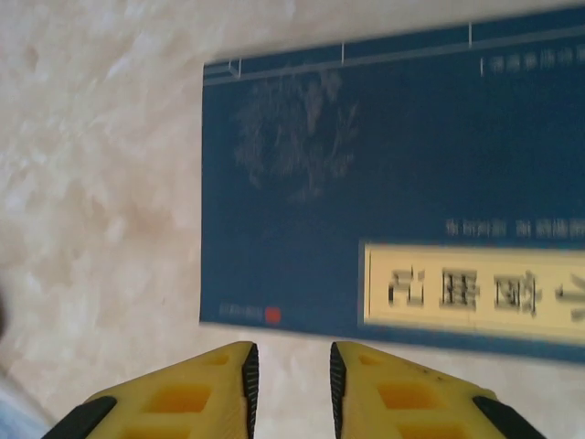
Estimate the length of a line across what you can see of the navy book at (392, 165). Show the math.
Real span ~ 12.4 cm
Endpoints: (392, 37), (392, 341)
Span in the image = 341 - 37 = 304 px
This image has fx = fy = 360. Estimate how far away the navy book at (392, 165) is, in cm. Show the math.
Depth = focal length * real span / span in the image = 360 * 12.4 / 304 = 14.7 cm
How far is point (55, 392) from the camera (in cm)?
22.8
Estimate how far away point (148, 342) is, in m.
0.201
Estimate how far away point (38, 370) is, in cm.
23.3
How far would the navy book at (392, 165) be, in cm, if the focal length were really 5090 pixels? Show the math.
Depth = focal length * real span / span in the image = 5090 * 12.4 / 304 = 207.6 cm
